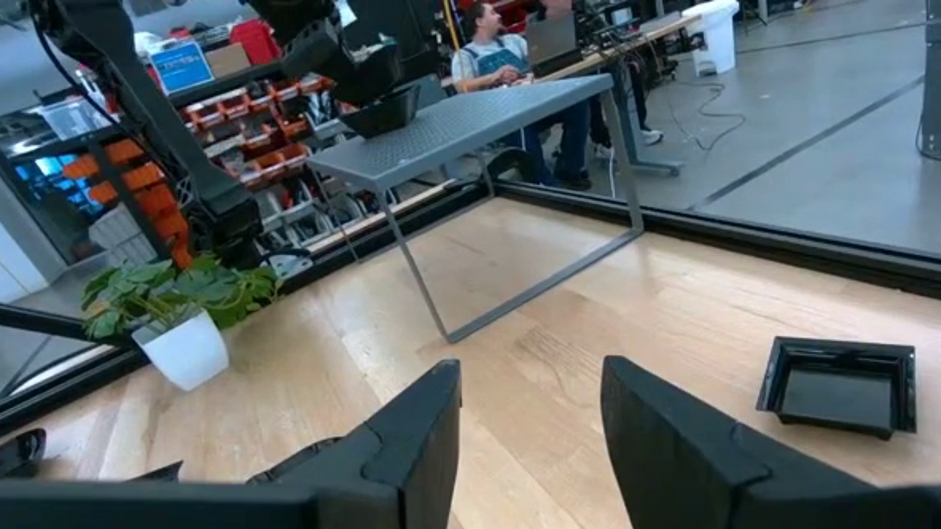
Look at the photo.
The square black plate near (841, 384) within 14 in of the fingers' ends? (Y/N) Y
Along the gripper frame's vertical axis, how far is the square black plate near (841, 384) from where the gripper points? down by 3.3 in
